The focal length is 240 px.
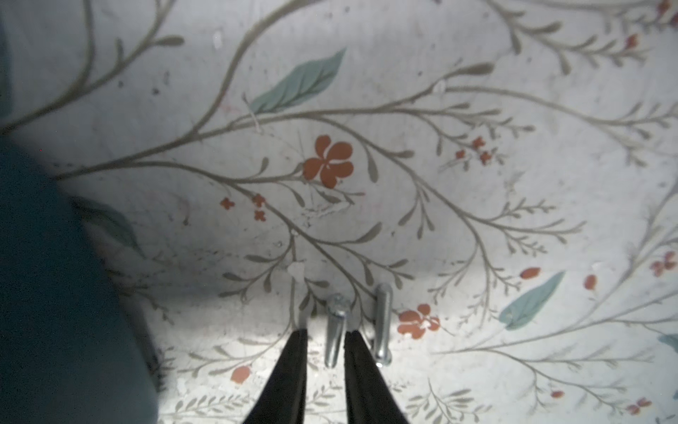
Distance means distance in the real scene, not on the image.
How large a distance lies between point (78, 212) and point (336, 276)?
0.09m

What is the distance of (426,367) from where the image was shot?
114mm

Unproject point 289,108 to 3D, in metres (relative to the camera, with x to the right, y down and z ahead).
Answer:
(-0.011, -0.027, 0.070)

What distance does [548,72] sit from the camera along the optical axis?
0.07 metres

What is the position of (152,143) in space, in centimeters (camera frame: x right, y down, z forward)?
(-5.2, -1.7, 7.0)

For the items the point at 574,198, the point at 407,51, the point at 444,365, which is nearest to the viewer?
the point at 407,51

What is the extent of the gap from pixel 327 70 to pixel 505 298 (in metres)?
0.11

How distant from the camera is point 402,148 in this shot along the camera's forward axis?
0.252 feet

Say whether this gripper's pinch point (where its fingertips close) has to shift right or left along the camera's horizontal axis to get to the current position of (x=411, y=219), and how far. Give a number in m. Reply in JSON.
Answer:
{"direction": "right", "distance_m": 0.029}

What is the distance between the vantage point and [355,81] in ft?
0.23

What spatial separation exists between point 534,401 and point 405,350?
91 mm

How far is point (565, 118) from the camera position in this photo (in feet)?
0.26

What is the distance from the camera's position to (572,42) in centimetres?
7.1

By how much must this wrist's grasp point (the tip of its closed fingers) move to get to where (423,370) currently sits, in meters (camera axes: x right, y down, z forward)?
(0.045, 0.022, 0.019)

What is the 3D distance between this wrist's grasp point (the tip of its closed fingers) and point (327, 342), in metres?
0.006

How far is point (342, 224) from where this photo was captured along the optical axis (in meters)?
0.08

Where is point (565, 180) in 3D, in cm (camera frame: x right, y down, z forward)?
(8.6, -0.9, 8.6)

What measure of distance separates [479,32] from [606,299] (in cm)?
12.7

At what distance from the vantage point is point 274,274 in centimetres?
8.9

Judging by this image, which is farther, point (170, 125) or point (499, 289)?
point (499, 289)

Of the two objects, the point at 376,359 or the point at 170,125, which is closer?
the point at 170,125

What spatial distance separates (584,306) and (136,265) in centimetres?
18.8

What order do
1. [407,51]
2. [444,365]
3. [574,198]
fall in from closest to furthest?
[407,51] → [574,198] → [444,365]

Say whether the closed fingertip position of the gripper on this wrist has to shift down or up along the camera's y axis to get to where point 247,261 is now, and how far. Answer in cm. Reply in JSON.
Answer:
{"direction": "up", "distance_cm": 3.2}

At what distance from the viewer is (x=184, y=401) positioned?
10.7 centimetres

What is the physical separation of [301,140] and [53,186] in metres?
0.07
